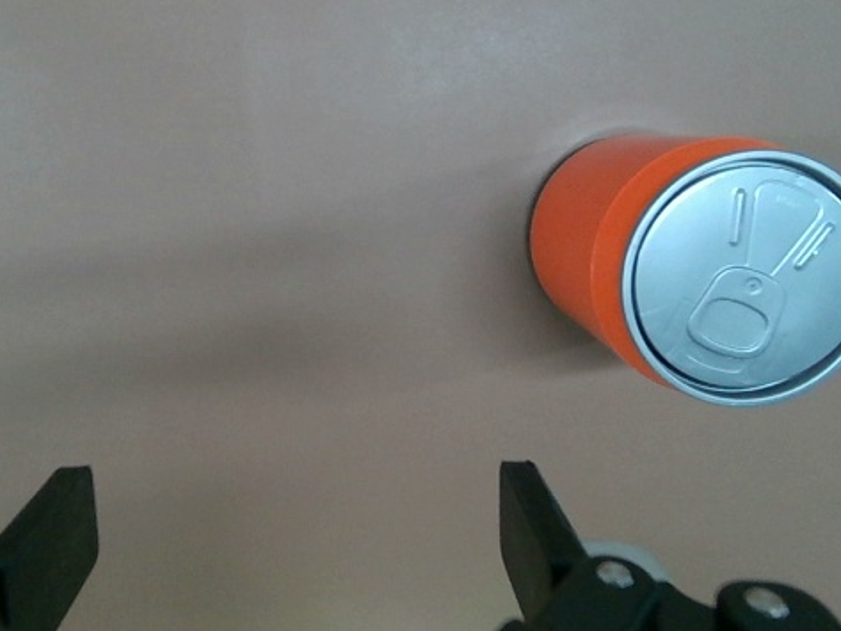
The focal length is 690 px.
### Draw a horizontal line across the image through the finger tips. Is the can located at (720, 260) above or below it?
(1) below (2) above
2

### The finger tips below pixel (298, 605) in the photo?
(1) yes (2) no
2

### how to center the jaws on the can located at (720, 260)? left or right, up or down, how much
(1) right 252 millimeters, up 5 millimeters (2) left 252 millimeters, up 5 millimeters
1

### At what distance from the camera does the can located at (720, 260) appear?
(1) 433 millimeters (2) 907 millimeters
1

